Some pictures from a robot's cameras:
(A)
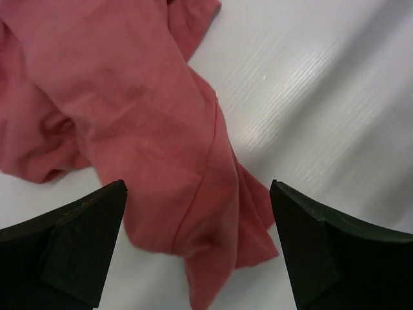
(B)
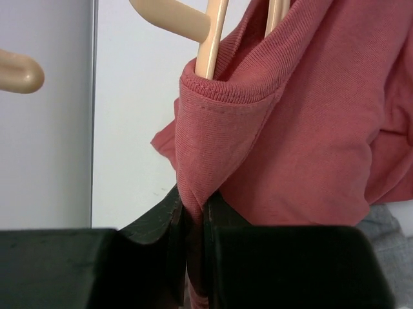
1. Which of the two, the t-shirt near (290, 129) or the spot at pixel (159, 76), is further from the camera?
the spot at pixel (159, 76)
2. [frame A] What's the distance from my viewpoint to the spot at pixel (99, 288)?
11.3 centimetres
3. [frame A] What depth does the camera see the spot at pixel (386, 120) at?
20.7 centimetres
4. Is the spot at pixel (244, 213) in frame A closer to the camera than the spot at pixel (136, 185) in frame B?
yes
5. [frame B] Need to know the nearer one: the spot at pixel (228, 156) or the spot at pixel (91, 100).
the spot at pixel (228, 156)
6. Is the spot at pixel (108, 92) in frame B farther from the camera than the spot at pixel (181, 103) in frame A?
yes
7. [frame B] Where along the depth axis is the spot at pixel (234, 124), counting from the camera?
10.1 centimetres
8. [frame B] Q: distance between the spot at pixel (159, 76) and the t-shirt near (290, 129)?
28.9 centimetres
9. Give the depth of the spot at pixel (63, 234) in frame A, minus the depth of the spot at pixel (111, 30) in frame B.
-36.5 centimetres
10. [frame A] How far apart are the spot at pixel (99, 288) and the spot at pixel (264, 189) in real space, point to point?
14.2 centimetres
